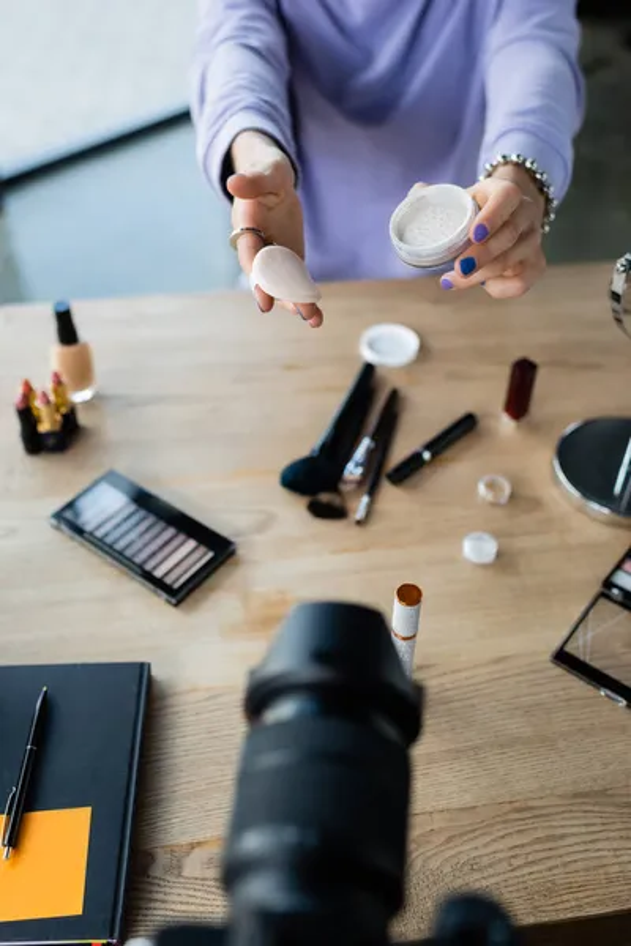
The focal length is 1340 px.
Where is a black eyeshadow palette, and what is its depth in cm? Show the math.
Position in the image: (144, 536)
Endpoints: (71, 500), (216, 569)
Span in the image = √((216 - 71)² + (569 - 500)²) = 161 px
Real span ≈ 12.6 cm
Depth = focal length · real span / span in the image = 1340 · 12.6 / 161 = 104.9 cm
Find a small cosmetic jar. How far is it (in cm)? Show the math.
Position in the image: (433, 226)
Endpoints: (403, 259), (464, 191)
Span in the image = √((464 - 403)² + (259 - 191)²) = 91 px
Real span ≈ 7.1 cm
Depth = focal length · real span / span in the image = 1340 · 7.1 / 91 = 104.5 cm
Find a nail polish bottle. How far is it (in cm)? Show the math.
Position in the image: (73, 357)
Endpoints: (59, 303), (82, 401)
Span in the image = √((82 - 59)² + (401 - 303)²) = 101 px
Real span ≈ 8.6 cm
Depth = focal length · real span / span in the image = 1340 · 8.6 / 101 = 114.1 cm
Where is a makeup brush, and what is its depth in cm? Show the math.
Position in the image: (333, 442)
Endpoints: (300, 494), (374, 369)
Span in the image = √((374 - 300)² + (494 - 369)²) = 145 px
Real span ≈ 12.0 cm
Depth = focal length · real span / span in the image = 1340 · 12.0 / 145 = 110.9 cm
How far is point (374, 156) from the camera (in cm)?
134.0
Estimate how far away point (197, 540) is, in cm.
104.1
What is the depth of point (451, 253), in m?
1.025
